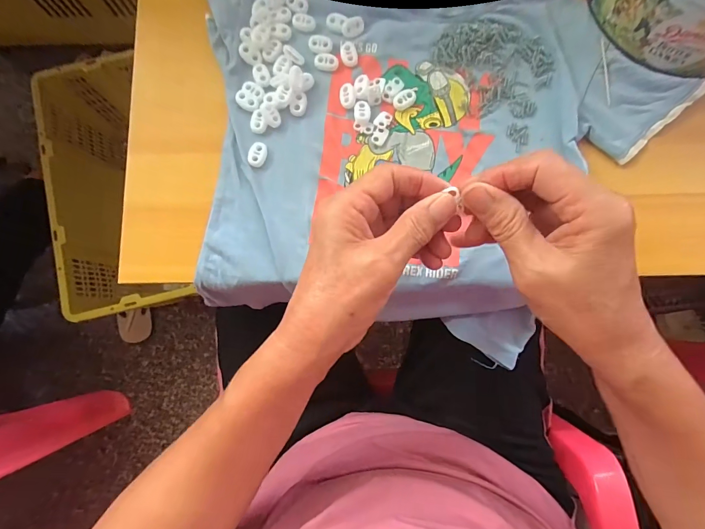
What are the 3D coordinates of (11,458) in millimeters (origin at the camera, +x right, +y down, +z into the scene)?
(-552, 313, 571)

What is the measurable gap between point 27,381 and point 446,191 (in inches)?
38.25

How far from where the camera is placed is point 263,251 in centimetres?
31.3

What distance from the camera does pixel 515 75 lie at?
33.1 cm

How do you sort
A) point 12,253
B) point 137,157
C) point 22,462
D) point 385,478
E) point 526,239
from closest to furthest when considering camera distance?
point 526,239 < point 385,478 < point 137,157 < point 22,462 < point 12,253

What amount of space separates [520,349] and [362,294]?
0.743ft

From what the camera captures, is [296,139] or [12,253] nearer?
[296,139]

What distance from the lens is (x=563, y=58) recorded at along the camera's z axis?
32.5cm

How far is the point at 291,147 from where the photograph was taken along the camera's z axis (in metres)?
0.326

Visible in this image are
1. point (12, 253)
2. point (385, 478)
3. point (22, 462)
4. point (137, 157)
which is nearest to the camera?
point (385, 478)

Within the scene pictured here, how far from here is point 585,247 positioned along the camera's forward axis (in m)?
0.178

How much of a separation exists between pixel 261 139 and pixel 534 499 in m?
0.421

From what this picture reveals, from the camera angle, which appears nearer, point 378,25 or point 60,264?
point 378,25

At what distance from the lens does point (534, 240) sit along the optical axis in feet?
0.636

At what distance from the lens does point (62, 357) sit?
32.11 inches

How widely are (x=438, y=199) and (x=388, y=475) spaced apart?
0.758ft

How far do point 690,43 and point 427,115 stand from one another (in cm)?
22.3

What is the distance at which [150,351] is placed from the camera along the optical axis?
32.53 inches

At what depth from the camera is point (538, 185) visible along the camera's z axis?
188mm

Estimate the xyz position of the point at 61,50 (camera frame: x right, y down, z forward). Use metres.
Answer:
(-0.856, -0.631, 1.056)

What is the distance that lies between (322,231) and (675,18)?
343 mm

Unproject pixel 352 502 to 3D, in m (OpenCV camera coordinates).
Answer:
(0.001, 0.180, 0.263)
